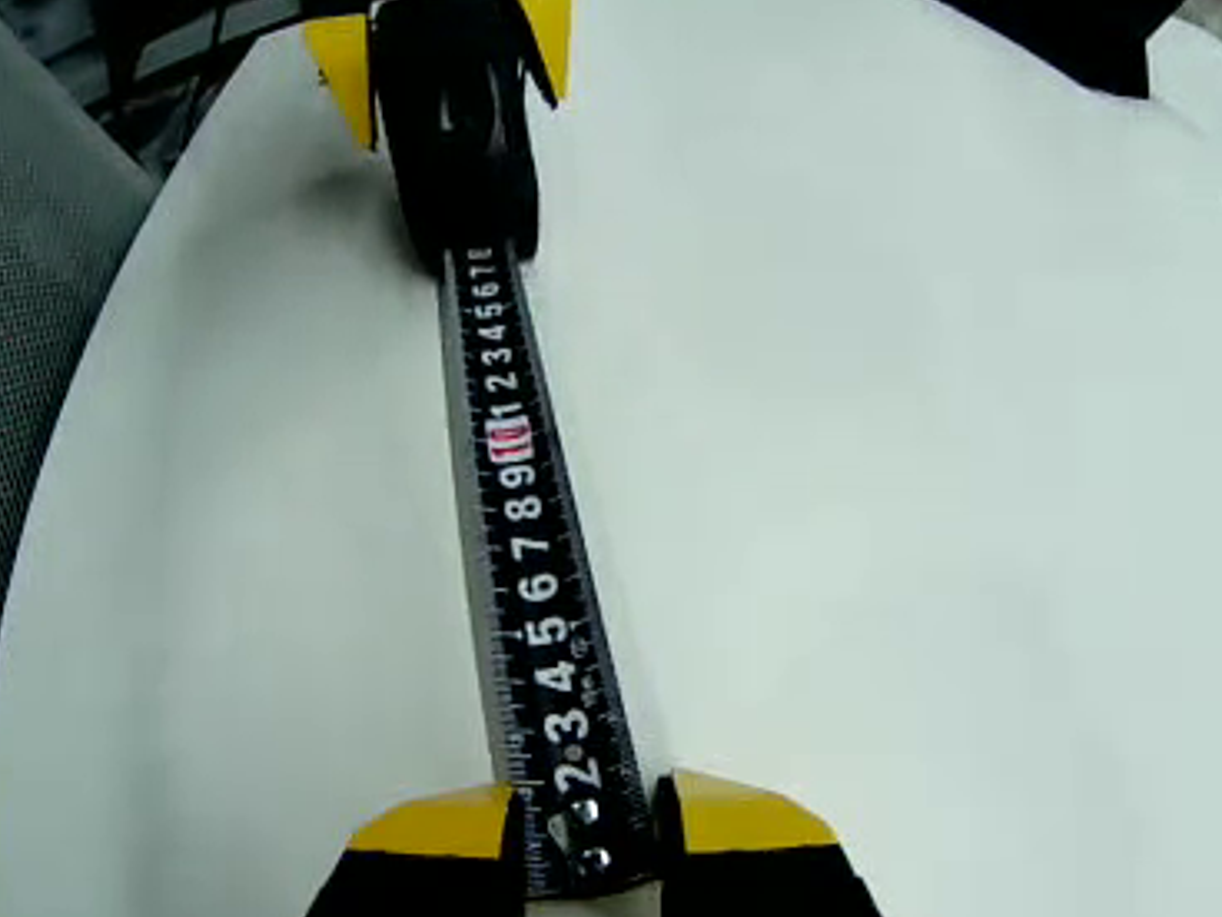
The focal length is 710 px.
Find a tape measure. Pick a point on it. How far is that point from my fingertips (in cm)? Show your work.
Where the fingertips would meet: at (594, 775), depth: about 12.5 cm
Tape measure: at (562, 742), depth: about 12.3 cm
Ahead = object depth - fingertip depth = 12.3 - 12.5 = -0.2 cm
Right of the fingertips: about -0.6 cm
Down from the fingertips: about -0.8 cm
Straight-line distance = sqrt(ahead^2 + right^2 + down^2) = sqrt((-0.2)^2 + (-0.6)^2 + (-0.8)^2) = 1.0 cm
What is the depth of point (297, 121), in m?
0.336
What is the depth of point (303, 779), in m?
0.131
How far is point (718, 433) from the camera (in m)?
0.179
